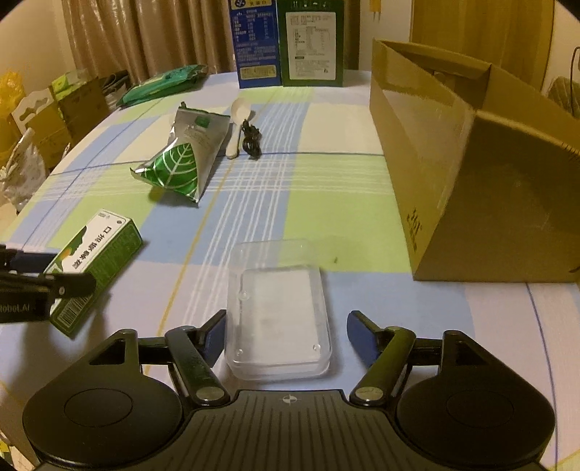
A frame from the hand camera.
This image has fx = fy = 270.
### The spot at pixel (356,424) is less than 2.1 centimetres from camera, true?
Nope

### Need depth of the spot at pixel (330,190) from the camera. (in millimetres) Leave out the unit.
264

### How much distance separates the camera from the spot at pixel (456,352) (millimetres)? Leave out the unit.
71

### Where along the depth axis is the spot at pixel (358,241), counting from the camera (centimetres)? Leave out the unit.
21.8

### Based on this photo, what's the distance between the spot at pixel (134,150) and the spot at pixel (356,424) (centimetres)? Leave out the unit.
46.0

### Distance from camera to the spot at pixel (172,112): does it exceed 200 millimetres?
Yep

